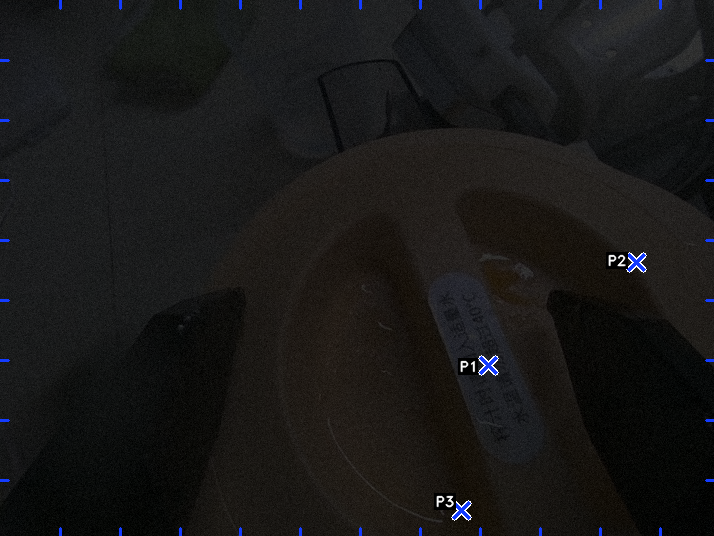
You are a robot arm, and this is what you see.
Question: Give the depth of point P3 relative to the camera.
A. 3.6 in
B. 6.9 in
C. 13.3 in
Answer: A

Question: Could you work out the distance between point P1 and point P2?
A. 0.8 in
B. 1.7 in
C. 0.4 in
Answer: B

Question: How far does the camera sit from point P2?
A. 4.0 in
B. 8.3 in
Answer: A

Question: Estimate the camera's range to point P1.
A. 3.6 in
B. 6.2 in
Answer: A

